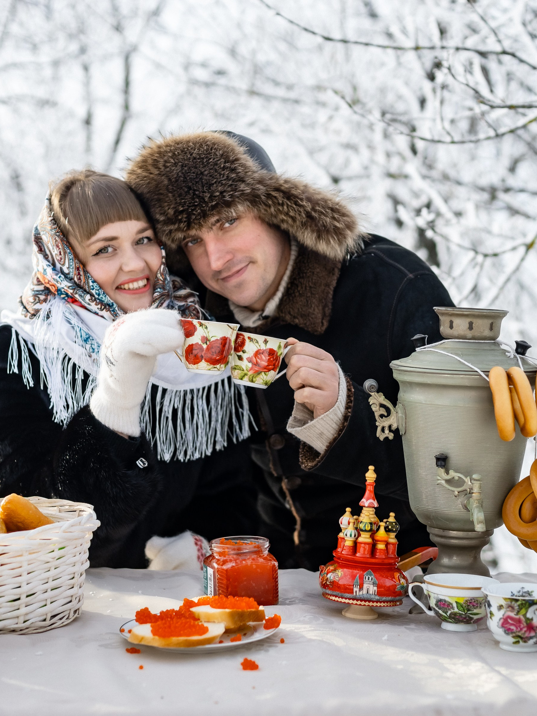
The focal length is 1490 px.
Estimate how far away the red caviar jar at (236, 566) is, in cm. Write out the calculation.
Opposite edges: (203, 570), (278, 570)
True size ~ 10.1 cm
Size in pixels = 278 - 203 = 75 px
Depth = focal length * true size / size in pixels = 1490 * 10.1 / 75 = 200.7 cm
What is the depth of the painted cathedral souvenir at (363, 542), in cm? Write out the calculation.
Opposite edges: (369, 465), (401, 602)
True size ~ 18.2 cm
Size in pixels = sqrt((401 - 369)**2 + (602 - 465)**2) = 141 px
Depth = focal length * true size / size in pixels = 1490 * 18.2 / 141 = 192.3 cm
